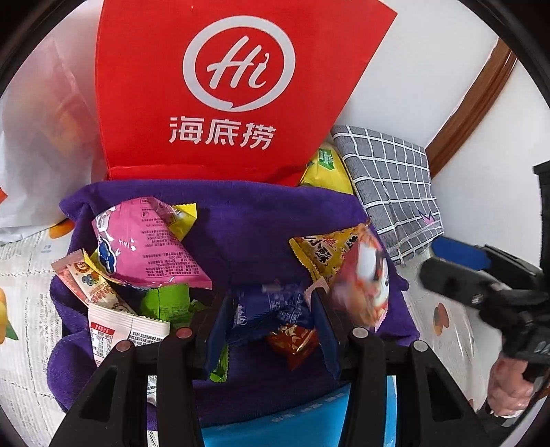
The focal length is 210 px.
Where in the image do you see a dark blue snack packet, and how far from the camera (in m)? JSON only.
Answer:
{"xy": [265, 311], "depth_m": 0.104}

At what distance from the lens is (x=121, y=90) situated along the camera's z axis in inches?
3.81

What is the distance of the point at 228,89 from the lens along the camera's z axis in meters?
0.130

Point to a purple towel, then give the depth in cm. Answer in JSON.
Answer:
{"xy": [261, 220], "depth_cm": 23.4}

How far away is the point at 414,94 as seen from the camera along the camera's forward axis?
0.913 ft

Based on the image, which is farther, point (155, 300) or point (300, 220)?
point (300, 220)

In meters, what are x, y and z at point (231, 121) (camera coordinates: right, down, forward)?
(-0.033, -0.099, 0.157)

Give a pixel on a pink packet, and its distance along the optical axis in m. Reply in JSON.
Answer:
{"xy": [148, 248], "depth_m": 0.118}

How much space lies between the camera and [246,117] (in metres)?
0.158

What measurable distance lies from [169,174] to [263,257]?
125mm

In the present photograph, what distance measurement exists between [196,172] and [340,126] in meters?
0.233

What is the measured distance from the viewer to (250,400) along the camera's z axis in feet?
0.415

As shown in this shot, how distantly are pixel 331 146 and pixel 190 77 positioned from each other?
245mm

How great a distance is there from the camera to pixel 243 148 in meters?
0.186

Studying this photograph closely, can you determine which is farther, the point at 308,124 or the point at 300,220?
the point at 300,220

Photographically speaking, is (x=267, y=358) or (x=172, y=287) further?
(x=267, y=358)

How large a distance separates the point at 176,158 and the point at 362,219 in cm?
23.2

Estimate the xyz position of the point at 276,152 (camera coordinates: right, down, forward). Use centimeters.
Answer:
(0.6, -8.7, 20.1)

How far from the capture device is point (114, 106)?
0.345 feet

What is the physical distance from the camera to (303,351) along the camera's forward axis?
151 millimetres

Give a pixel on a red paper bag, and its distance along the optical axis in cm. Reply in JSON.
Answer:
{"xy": [223, 89], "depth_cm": 12.9}
